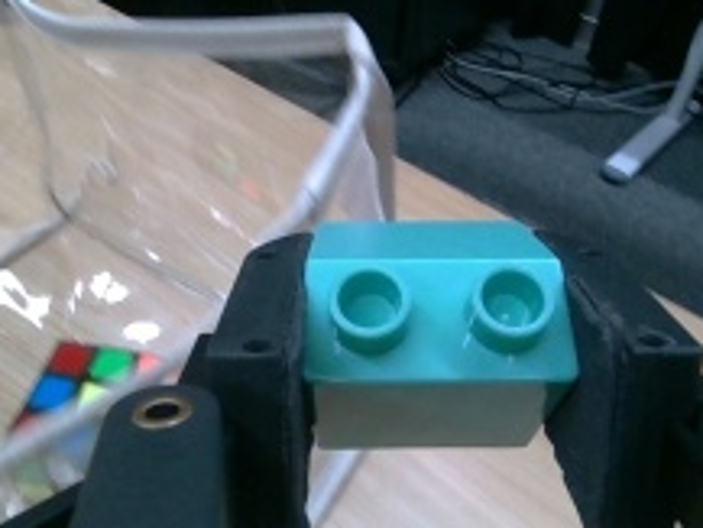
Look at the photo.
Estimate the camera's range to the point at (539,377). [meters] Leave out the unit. 0.08
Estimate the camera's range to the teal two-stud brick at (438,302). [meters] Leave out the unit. 0.09
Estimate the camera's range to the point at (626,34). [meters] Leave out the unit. 1.90
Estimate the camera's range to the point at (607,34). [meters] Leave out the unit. 1.94
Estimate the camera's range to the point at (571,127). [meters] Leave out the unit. 1.78
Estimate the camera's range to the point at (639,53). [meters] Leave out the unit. 1.96
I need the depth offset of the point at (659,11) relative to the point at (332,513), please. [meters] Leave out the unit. 1.54
